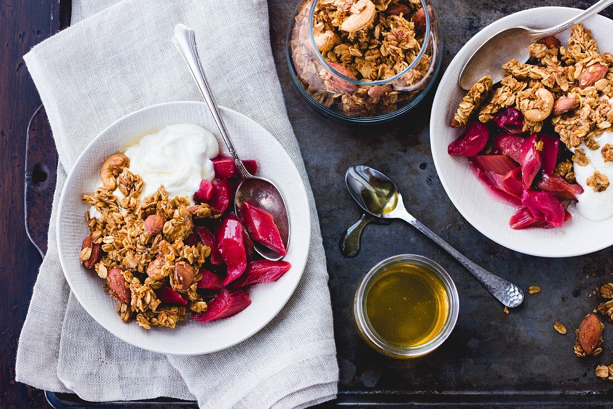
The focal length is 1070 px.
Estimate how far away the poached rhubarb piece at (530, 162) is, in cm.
66.6
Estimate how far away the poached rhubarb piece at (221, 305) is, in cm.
68.0
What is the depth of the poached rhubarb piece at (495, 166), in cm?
68.7
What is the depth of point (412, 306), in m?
0.702
